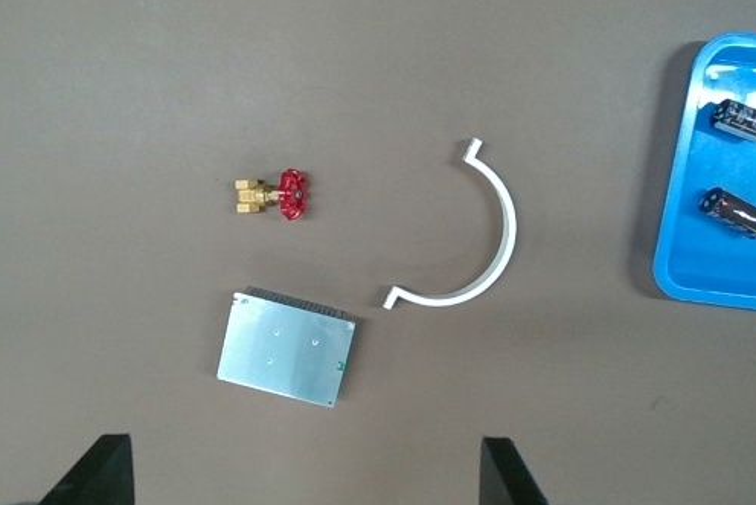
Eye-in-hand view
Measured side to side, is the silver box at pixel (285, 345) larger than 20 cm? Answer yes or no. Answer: no
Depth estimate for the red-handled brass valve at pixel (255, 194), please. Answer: 61.2 cm, roughly.
